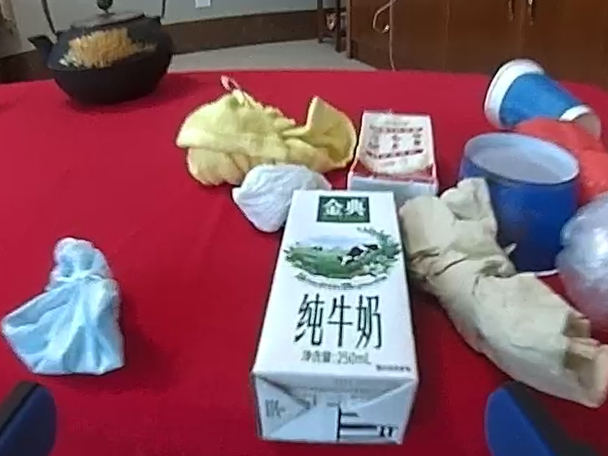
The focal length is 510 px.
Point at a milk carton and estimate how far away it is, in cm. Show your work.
Location: (334, 313)
Edge pixels: (265, 311), (411, 312)
Span in the image = sqrt((411 - 265)**2 + (312 - 311)**2) = 146 px
True span ~ 5.3 cm
Distance from the camera = focal length * true span / span in the image = 510 * 5.3 / 146 = 18.5 cm
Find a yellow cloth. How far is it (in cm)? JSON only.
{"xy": [265, 142], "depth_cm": 32.4}
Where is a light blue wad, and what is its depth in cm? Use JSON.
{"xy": [68, 313], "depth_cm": 20.4}
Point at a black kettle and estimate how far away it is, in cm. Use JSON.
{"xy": [109, 56], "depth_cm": 49.4}
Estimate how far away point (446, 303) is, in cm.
21.3
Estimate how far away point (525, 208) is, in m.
0.238
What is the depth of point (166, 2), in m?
2.504
